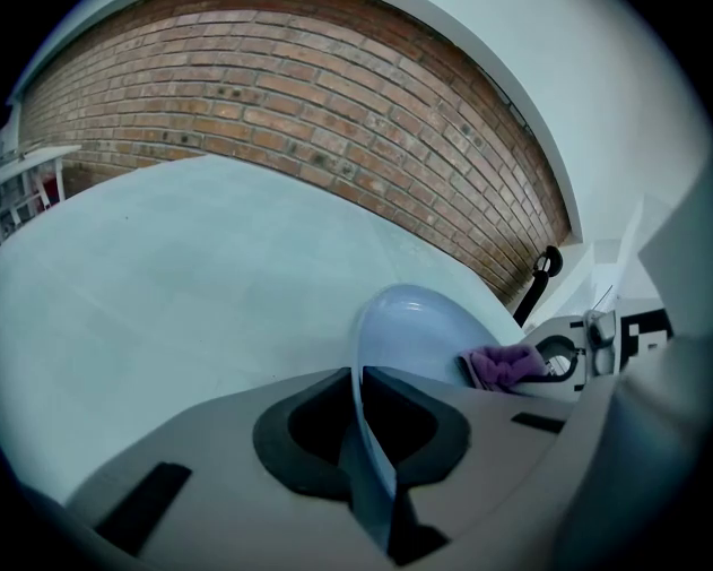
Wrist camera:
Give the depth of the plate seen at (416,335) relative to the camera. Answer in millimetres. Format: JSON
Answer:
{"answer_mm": 175}
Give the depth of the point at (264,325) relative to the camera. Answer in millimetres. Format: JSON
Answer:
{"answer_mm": 119}
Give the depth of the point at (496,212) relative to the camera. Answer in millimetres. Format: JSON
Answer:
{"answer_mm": 601}
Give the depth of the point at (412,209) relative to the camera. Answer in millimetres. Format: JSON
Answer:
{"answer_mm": 586}
